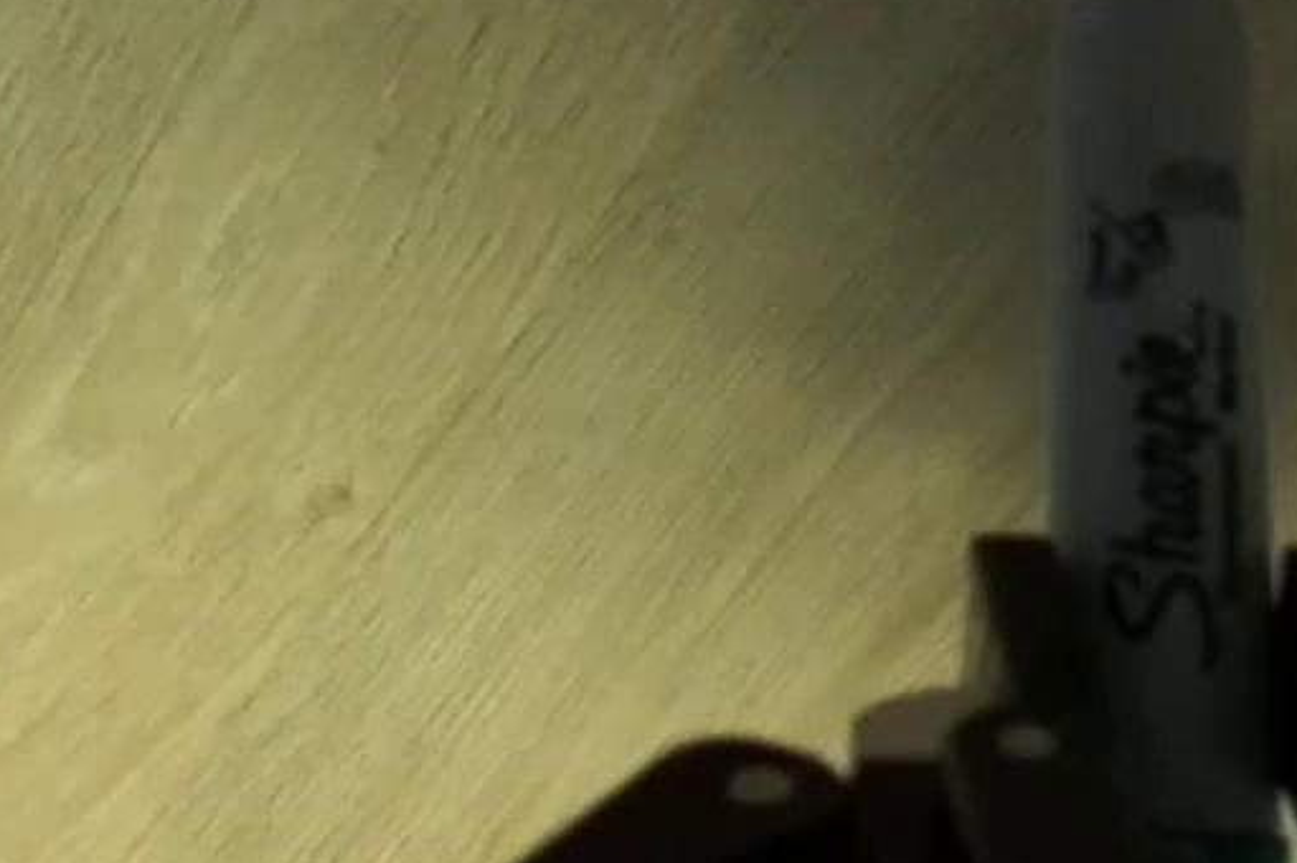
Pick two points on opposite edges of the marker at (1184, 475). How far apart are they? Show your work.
Physical size ≈ 2.0 cm
Opposite edges: (1052, 482), (1267, 472)
Size in the image = sqrt((1267 - 1052)^2 + (482 - 472)^2) = 215 px
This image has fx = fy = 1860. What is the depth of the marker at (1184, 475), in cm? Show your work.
Distance = focal length * physical size / size in the image = 1860 * 2.0 / 215 = 17.3 cm
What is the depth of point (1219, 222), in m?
0.175
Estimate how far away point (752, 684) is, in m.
0.397
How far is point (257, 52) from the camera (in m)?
0.302
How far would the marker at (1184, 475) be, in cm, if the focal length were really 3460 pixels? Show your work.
Distance = focal length * physical size / size in the image = 3460 * 2.0 / 215 = 32.2 cm
